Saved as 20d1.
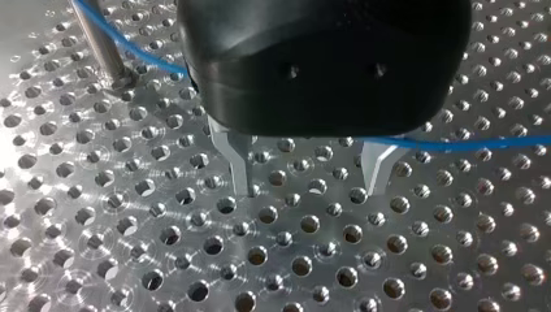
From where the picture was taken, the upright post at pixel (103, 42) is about 7.6 inches away.
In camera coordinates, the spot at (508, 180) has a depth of 7.8 inches.
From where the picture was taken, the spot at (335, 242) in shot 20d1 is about 7.1 inches away.
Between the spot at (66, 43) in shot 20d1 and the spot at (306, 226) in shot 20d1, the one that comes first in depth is the spot at (306, 226) in shot 20d1.
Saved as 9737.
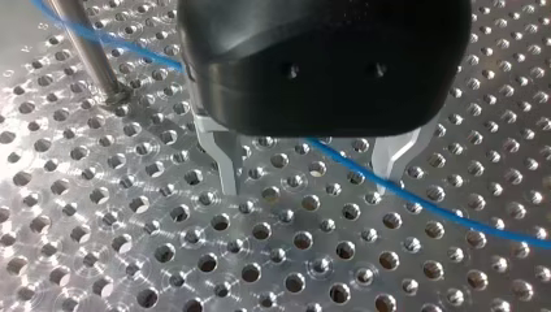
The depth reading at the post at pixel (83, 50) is 7.3 inches.
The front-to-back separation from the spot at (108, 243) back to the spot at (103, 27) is 2.6 inches.
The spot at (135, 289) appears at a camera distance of 6.8 inches.
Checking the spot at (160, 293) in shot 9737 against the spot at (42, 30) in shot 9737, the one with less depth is the spot at (160, 293) in shot 9737.
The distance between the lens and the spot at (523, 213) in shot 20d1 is 7.5 inches.
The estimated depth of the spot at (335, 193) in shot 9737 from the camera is 7.9 inches.
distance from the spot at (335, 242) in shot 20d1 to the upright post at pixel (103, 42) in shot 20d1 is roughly 5.8 inches
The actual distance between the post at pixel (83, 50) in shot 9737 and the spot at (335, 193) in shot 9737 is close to 5.5 inches.
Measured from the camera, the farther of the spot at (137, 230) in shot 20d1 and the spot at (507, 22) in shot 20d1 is the spot at (507, 22) in shot 20d1.
